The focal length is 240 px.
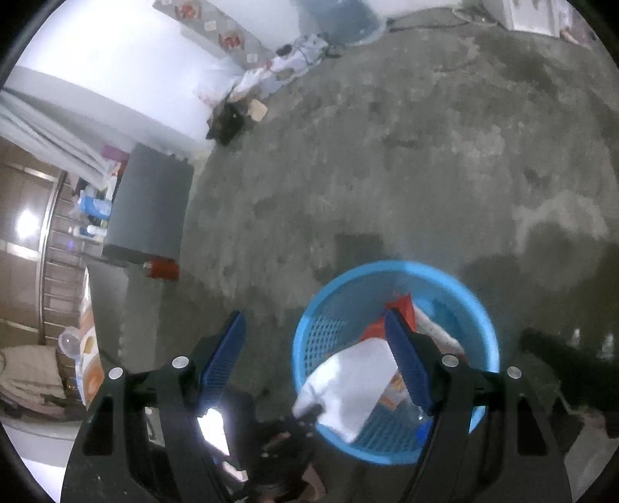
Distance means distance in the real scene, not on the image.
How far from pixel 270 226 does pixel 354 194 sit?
223 mm

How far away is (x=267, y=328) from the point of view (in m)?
0.488

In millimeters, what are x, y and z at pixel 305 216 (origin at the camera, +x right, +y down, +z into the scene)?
(-21, -84, 487)

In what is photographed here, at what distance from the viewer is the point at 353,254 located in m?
0.401

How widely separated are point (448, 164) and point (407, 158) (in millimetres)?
75

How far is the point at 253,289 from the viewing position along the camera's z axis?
54.5cm

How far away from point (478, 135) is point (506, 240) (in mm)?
191

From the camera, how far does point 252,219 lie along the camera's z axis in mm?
608

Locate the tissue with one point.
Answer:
(348, 383)

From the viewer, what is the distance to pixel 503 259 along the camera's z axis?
254 mm

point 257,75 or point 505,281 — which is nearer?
point 505,281

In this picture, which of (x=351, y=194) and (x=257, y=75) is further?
(x=257, y=75)

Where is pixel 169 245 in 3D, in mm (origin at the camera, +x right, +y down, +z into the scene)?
(-679, -55, 951)

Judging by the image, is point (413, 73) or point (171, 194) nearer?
point (413, 73)

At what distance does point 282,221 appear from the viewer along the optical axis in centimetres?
52.8

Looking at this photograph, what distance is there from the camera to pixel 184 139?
0.910 meters

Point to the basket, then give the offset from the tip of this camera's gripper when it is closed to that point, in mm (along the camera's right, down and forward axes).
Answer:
(387, 271), offset (72, -22, 107)

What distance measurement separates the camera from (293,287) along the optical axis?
467 mm

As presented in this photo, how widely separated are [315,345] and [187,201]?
42.35 inches
